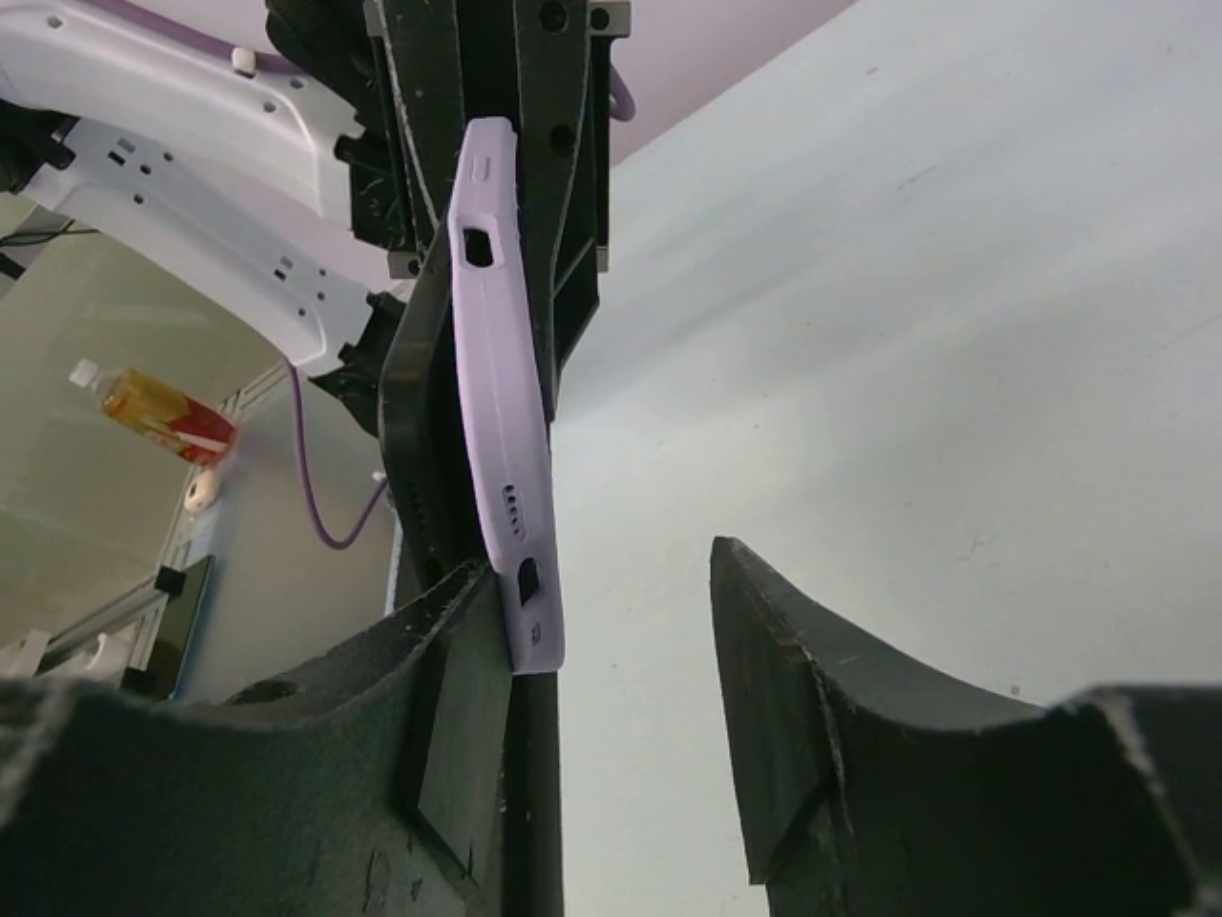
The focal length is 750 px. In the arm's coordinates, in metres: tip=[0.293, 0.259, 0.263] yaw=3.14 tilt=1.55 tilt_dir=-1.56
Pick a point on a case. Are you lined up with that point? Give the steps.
Case: pixel (501, 381)
Where the gripper would land if lowered vertically: (613, 547)
Gap right in the image: about 0.002 m
Gap up in the image: about 0.014 m
Image right, in the arm's axes = (cos(yaw), sin(yaw)) = (cos(3.14), sin(3.14)) = (-1.000, 0.002)
Image up, in the arm's axes = (-sin(yaw), cos(yaw)) = (-0.002, -1.000)
Move = gap right * image right + gap up * image up = 0.002 * (-1.000, 0.002) + 0.014 * (-0.002, -1.000) = (-0.002, -0.014) m
Target = tip + move = (0.293, 0.259) + (-0.002, -0.014) = (0.291, 0.245) m
Length of the move = sqrt((-0.002)^2 + (-0.014)^2) = 0.014 m
Lined up (within 0.02 m)? 0.014 < 0.02, so yes
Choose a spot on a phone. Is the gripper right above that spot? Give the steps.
Phone: pixel (407, 449)
Where the gripper would land if lowered vertically: (613, 547)
Gap right in the image: about -0.020 m
Gap up in the image: about 0.008 m
Image right, in the arm's axes = (cos(yaw), sin(yaw)) = (cos(3.14), sin(3.14)) = (-1.000, 0.002)
Image up, in the arm's axes = (-sin(yaw), cos(yaw)) = (-0.002, -1.000)
Move = gap right * image right + gap up * image up = -0.020 * (-1.000, 0.002) + 0.008 * (-0.002, -1.000) = (0.020, -0.008) m
Target = tip + move = (0.293, 0.259) + (0.020, -0.008) = (0.313, 0.251) m
Length of the move = sqrt(0.020^2 + (-0.008)^2) = 0.022 m
Lined up (within 0.02 m)? 0.022 >= 0.02, so no
